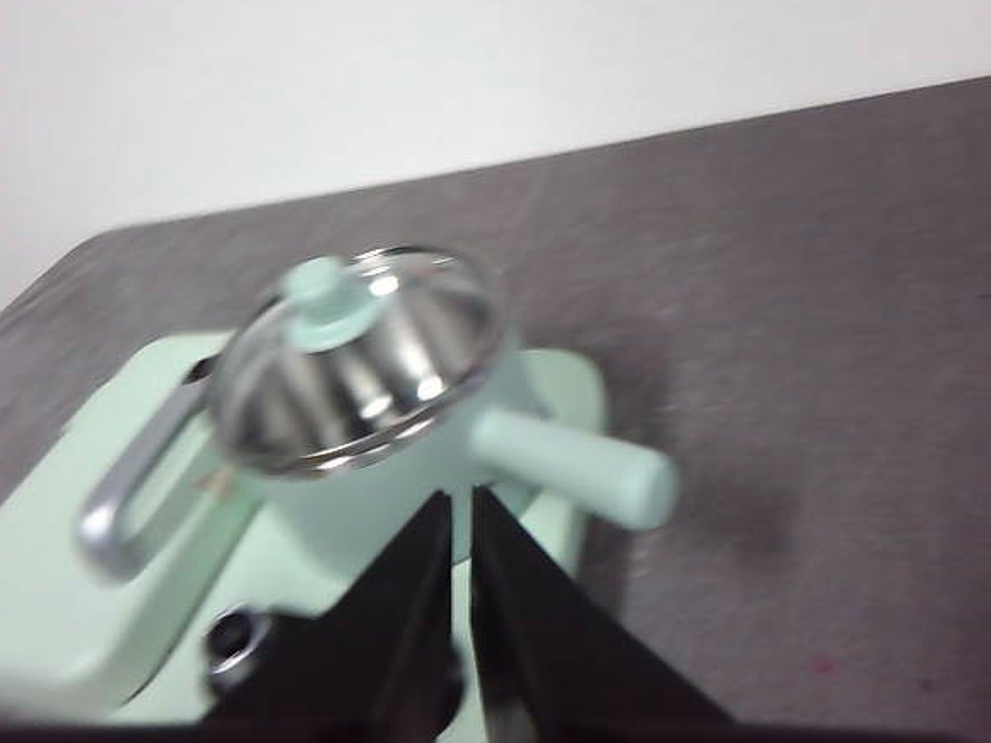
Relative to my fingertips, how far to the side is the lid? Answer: About 4.5 cm left, I think.
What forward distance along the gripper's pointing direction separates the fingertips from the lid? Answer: Roughly 24.0 cm.
